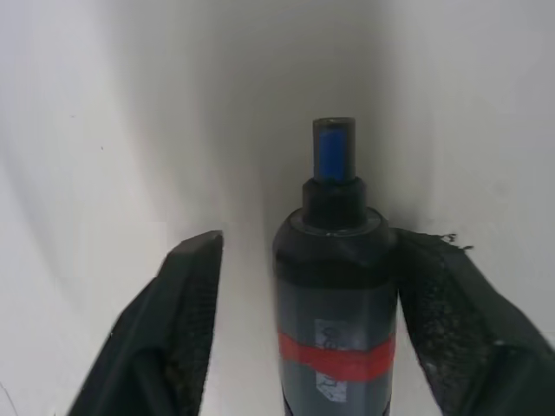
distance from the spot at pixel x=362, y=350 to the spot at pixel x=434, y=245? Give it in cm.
3.2 cm
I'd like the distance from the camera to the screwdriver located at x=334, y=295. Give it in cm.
8.1 cm
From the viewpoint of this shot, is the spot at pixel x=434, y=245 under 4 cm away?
no
